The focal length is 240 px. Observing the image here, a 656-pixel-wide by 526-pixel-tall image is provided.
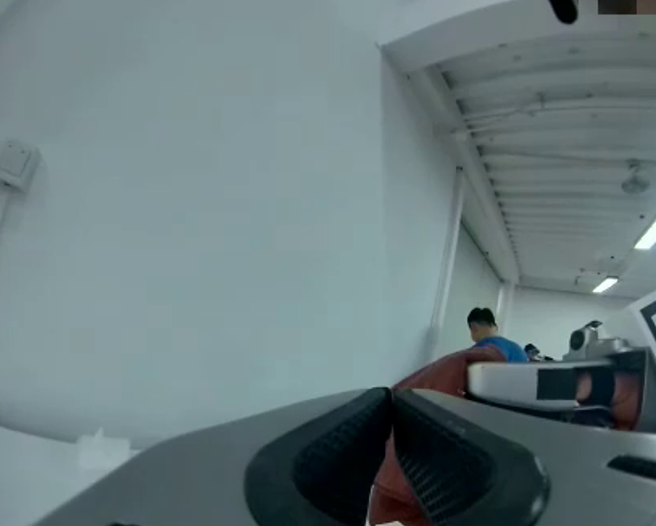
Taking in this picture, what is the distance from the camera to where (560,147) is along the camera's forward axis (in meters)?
1.169

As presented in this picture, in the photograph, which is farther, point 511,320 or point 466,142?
point 511,320

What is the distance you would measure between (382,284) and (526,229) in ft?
8.426

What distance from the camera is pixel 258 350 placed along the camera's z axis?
693 millimetres

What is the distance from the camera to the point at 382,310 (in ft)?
3.574

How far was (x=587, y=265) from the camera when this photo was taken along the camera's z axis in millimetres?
2316

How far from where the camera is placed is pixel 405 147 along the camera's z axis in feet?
3.747

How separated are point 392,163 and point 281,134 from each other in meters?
0.584

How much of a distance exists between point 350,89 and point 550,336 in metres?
4.790

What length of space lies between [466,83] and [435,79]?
0.801 ft

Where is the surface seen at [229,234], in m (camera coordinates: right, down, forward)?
(-0.256, -0.073, 0.632)

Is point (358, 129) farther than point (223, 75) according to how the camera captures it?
Yes

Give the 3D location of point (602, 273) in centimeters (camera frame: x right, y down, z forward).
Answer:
(415.7, 12.4, 228.7)

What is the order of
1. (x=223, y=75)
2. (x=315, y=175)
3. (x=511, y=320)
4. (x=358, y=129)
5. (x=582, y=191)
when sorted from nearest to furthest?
(x=223, y=75), (x=315, y=175), (x=358, y=129), (x=582, y=191), (x=511, y=320)

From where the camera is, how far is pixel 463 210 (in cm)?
213.4

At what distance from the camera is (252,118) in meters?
0.637

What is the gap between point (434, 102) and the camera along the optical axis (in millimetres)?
1207
